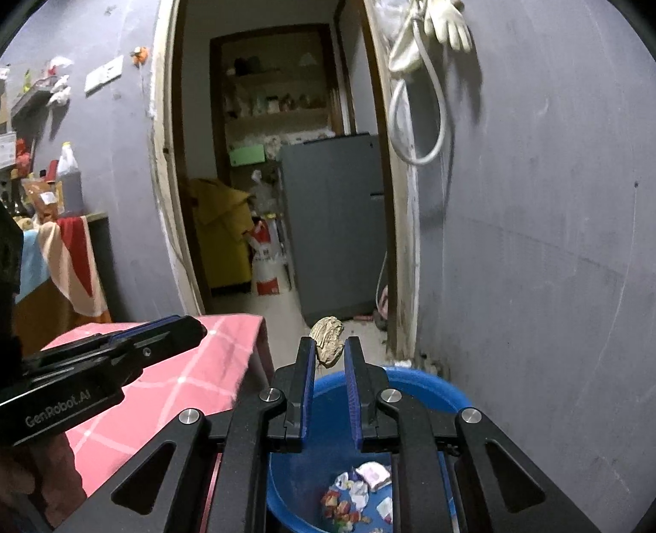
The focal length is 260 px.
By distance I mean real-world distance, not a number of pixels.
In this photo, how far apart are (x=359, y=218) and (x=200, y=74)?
1726mm

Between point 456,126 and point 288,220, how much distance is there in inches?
28.94

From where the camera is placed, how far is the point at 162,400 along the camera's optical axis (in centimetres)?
20.9

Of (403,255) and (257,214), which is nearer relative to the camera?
(403,255)

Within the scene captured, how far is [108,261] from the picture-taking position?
0.643 metres

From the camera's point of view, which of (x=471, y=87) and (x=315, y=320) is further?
(x=315, y=320)

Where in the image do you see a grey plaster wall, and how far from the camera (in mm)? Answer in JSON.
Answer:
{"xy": [542, 248], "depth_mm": 389}

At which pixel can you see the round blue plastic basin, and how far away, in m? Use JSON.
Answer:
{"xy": [435, 389], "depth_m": 0.310}

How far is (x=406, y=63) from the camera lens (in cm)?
50.0

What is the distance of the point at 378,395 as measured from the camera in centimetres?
7.8

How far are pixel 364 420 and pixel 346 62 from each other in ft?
6.739

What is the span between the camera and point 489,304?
1.922 ft

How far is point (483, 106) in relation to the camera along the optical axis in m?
0.457

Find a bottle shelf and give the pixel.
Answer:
[69, 179]

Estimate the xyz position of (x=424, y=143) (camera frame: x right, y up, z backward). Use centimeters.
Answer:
(28.7, 36.8, -68.7)

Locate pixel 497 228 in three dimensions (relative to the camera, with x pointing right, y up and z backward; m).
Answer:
(0.400, 0.094, -0.523)

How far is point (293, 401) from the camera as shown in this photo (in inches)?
2.97

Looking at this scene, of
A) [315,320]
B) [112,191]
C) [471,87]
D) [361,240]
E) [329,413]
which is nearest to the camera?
[329,413]

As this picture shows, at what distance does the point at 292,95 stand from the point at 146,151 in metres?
1.496

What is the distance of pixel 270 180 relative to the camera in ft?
5.162
